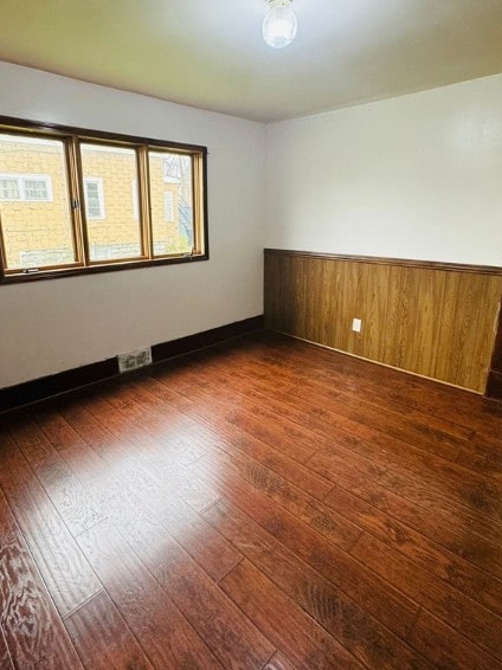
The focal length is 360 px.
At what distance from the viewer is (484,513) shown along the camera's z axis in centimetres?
188

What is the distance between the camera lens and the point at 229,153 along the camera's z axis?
11.5 feet

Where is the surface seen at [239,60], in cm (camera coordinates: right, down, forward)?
(-7, -175, 206)

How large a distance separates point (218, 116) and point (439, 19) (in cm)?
216

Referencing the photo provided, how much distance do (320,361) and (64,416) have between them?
2244 millimetres

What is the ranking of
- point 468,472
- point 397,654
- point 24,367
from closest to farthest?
point 397,654
point 468,472
point 24,367

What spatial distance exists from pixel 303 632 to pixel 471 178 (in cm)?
294

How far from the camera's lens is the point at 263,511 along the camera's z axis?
1835mm

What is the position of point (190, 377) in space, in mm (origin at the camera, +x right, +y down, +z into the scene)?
(-549, 341, 3173)

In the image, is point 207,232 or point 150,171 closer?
point 150,171

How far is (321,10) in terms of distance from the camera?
1.53 meters

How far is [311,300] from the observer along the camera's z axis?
3863 mm

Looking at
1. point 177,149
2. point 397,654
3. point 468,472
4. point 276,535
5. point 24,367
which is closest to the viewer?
point 397,654

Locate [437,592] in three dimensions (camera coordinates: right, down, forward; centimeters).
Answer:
(69, 94, 153)

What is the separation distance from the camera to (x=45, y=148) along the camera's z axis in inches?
92.6

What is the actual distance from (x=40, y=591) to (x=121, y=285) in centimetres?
210

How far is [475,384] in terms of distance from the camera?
300 centimetres

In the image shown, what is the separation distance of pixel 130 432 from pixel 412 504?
65.3 inches

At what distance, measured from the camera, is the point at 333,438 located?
7.85 ft

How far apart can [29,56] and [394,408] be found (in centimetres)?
339

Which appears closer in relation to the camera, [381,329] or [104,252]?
[104,252]

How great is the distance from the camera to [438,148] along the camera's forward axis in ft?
9.00

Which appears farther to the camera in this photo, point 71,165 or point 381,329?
point 381,329
